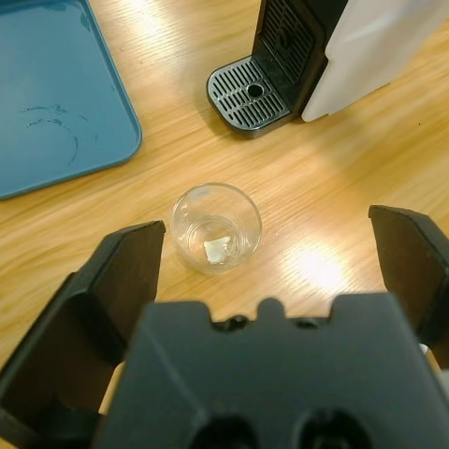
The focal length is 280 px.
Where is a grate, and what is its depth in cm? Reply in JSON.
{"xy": [242, 94], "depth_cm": 31.6}
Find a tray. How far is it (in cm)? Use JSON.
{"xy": [47, 117], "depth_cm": 28.5}
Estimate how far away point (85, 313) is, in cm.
7.3
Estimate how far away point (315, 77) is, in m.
0.28
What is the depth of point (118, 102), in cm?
30.5
